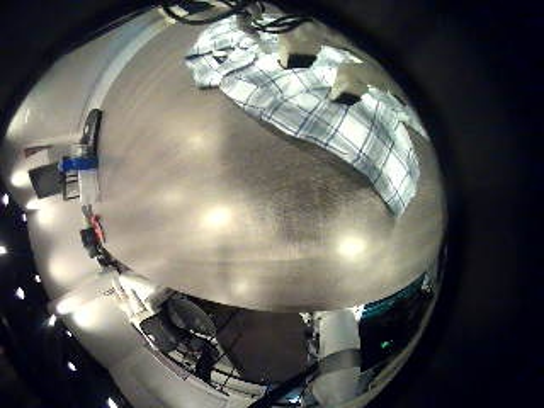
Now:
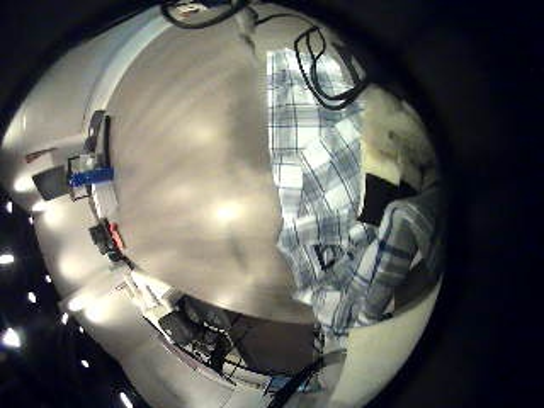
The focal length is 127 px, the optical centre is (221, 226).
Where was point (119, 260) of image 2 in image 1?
[108, 265]
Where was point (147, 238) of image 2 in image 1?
[118, 220]
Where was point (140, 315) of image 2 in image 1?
[126, 321]
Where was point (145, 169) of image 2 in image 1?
[121, 146]
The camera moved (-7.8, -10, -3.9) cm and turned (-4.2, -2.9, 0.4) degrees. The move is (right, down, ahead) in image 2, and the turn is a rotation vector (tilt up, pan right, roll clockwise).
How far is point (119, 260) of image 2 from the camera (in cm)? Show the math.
In image 1: (108, 265)
Lens distortion: too large to triangulate
Estimated depth: about 369.1 cm
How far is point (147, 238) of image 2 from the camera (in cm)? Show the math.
In image 1: (118, 220)
Lens distortion: too large to triangulate
Estimated depth: about 46.1 cm
